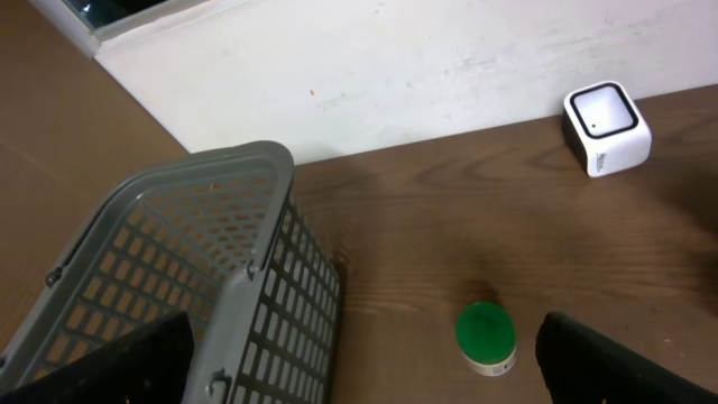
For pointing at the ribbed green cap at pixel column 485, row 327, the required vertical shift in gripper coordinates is down.
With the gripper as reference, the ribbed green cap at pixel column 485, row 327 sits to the right.
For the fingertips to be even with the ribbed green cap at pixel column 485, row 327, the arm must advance 24 centimetres.
